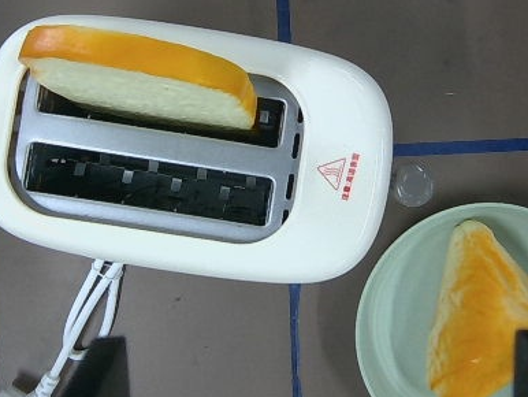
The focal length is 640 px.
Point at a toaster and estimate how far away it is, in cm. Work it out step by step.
Position in the image: (276, 201)
Edge pixels: (165, 268), (202, 29)
Size in the image = sqrt((202 - 165)^2 + (268 - 29)^2) = 242 px
Real size: about 12.8 cm
Depth = focal length * real size / size in the image = 640 * 12.8 / 242 = 33.9 cm
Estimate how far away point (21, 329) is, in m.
0.505
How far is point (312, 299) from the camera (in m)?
0.504
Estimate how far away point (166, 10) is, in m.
0.497
